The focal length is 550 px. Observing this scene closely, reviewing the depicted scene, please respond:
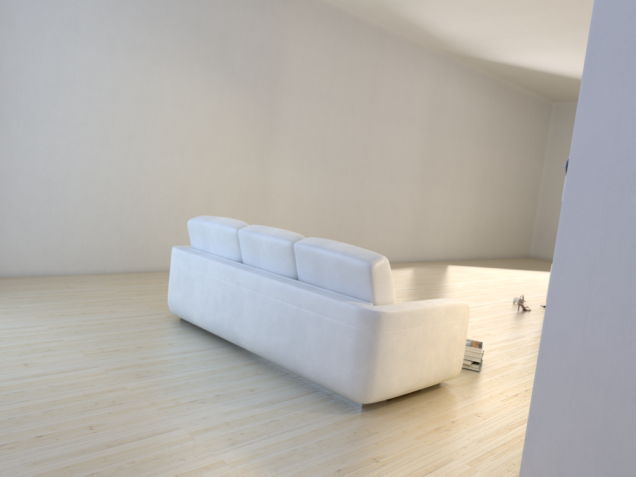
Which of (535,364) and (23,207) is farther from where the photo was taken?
(23,207)

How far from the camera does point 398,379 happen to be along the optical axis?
300 centimetres

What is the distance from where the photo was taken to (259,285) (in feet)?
11.4

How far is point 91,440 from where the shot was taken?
234cm

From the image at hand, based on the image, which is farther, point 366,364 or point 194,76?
point 194,76

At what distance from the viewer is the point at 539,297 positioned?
7383 mm

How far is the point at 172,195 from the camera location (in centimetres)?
615

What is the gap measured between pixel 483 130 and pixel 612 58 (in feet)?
29.2

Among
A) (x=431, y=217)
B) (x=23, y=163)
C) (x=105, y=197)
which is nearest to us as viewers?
(x=23, y=163)

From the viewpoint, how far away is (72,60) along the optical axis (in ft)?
17.1

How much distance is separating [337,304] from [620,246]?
1.44m

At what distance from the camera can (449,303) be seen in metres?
3.27

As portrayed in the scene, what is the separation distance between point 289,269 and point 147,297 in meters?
2.01

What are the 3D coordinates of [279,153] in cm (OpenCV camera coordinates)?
(-50, -110, 713)

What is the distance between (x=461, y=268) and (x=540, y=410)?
24.6 feet

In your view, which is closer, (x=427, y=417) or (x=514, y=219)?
(x=427, y=417)

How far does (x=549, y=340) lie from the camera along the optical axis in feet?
7.17

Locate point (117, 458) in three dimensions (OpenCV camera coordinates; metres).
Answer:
(-0.81, 0.89, 2.22)

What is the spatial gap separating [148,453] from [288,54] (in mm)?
5714

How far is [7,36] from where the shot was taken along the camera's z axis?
4799mm

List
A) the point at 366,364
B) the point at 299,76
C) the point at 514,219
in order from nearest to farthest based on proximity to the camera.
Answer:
the point at 366,364, the point at 299,76, the point at 514,219

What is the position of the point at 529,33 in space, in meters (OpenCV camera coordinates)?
(2.97, -2.87, 7.73)

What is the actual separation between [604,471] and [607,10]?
5.60ft
